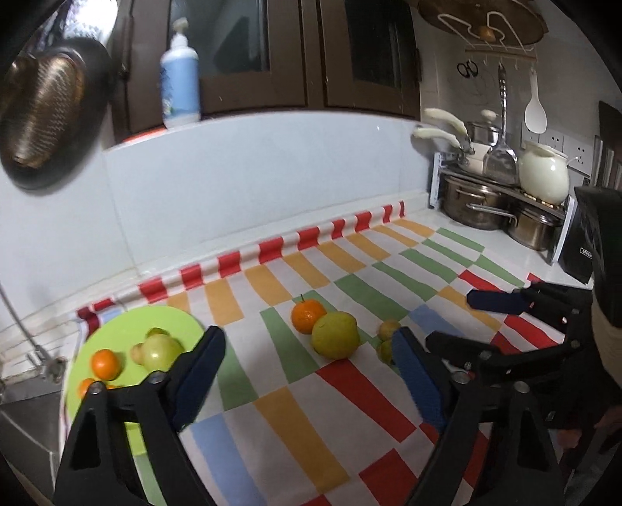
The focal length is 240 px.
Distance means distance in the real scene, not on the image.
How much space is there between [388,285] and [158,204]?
357 millimetres

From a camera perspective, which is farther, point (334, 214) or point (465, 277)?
point (334, 214)

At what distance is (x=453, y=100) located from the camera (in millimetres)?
499

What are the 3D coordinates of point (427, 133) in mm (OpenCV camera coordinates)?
(285, -313, 456)

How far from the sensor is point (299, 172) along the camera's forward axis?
1.280 feet

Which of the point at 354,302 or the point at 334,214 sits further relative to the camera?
the point at 334,214

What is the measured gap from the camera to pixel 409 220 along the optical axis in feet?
1.720

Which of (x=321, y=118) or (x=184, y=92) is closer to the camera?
(x=184, y=92)

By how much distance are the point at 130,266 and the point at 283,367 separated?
282 millimetres

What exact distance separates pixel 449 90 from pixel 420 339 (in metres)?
0.710

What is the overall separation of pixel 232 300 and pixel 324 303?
130 mm

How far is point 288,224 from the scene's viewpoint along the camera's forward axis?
41.8 cm

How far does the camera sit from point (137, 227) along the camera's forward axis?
284mm

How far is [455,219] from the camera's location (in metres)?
0.540

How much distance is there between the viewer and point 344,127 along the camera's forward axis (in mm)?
392

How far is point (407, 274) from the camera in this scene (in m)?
0.354

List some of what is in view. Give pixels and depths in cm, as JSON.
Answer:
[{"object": "pump bottle", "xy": [180, 84], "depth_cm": 22.7}, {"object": "small green fruit", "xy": [384, 350], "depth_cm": 21.6}]

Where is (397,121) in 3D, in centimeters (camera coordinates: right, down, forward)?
(20.3, -32.6, 44.7)
